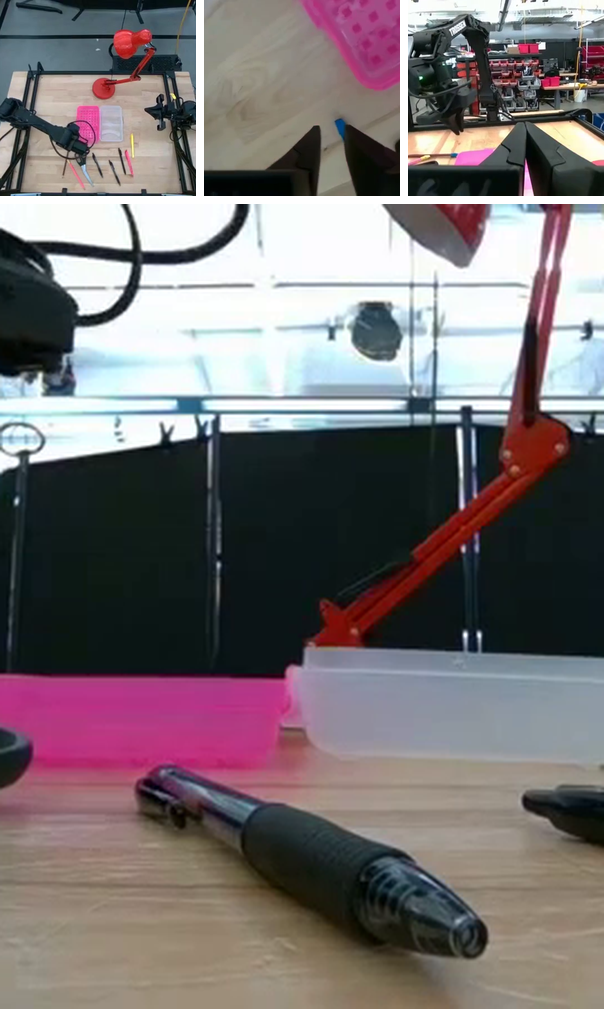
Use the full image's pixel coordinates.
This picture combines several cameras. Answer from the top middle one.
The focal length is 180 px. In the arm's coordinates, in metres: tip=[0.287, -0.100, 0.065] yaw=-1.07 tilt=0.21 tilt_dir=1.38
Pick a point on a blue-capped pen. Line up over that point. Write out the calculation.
Blue-capped pen: at (339, 129)
Where the gripper would land: (336, 101)
Offset right in the picture ≈ 0.004 m
Offset up in the picture ≈ -0.028 m
Picture right, in the arm's axes = (cos(yaw), sin(yaw)) = (cos(-1.07), sin(-1.07)) = (0.480, -0.877)
Picture up, in the arm's axes = (-sin(yaw), cos(yaw)) = (0.877, 0.480)
Move = offset right × picture right + offset up × picture up = 0.004 × (0.480, -0.877) + (-0.028) × (0.877, 0.480) = (-0.023, -0.017) m
New position = tip + move = (0.287, -0.100) + (-0.023, -0.017) = (0.264, -0.117) m
Distance to move = √((-0.023)² + (-0.017)²) = 0.029 m
Lined up already (within 0.02 m)? 0.029 ≥ 0.02, so no
